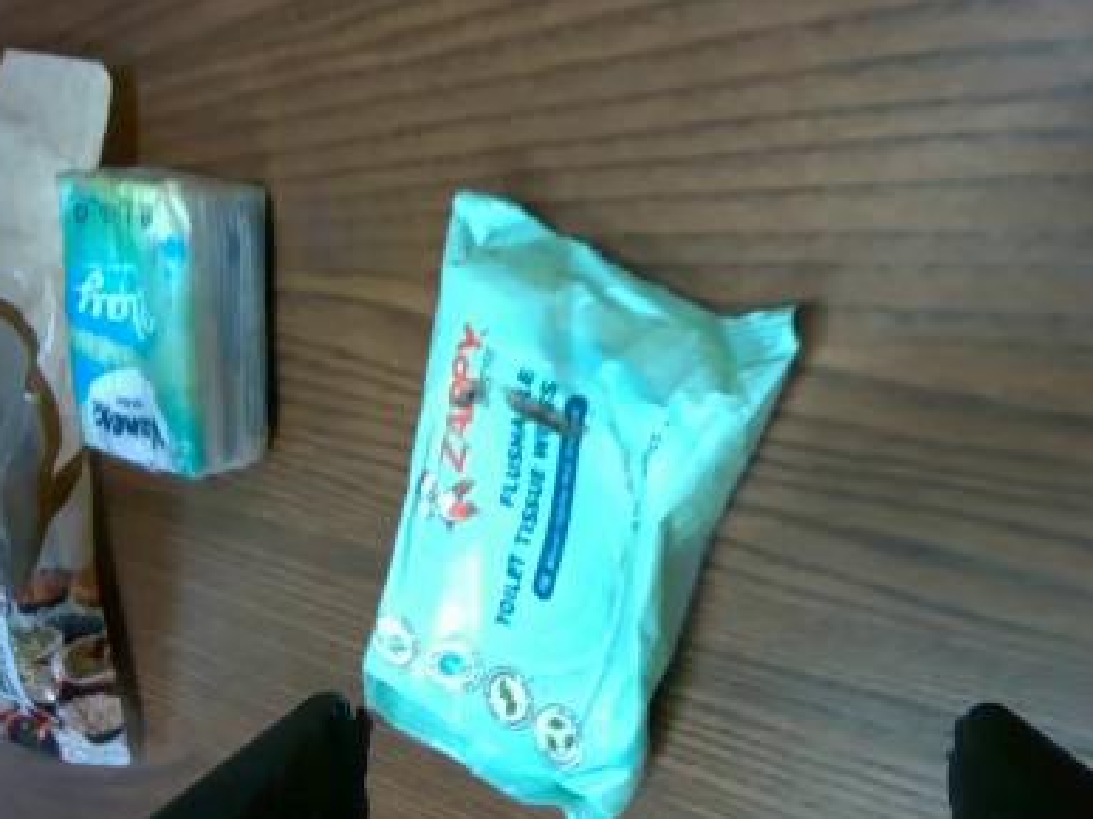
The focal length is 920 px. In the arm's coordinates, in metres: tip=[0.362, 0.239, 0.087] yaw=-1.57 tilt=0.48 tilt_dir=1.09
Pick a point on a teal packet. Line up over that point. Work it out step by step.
Teal packet: pixel (600, 388)
Where the gripper would land: (890, 497)
Error right in the picture ≈ -0.051 m
Error up in the picture ≈ 0.021 m
Picture right, in the arm's axes = (cos(yaw), sin(yaw)) = (cos(-1.57), sin(-1.57)) = (0.001, -1.000)
Picture up, in the arm's axes = (-sin(yaw), cos(yaw)) = (1.000, 0.001)
Move = error right × picture right + error up × picture up = -0.051 × (0.001, -1.000) + 0.021 × (1.000, 0.001) = (0.021, 0.051) m
Target = tip + move = (0.362, 0.239) + (0.021, 0.051) = (0.383, 0.290) m
Distance to move = √(0.021² + 0.051²) = 0.055 m
Lined up to begin with (within 0.02 m)? 0.055 ≥ 0.02, so no
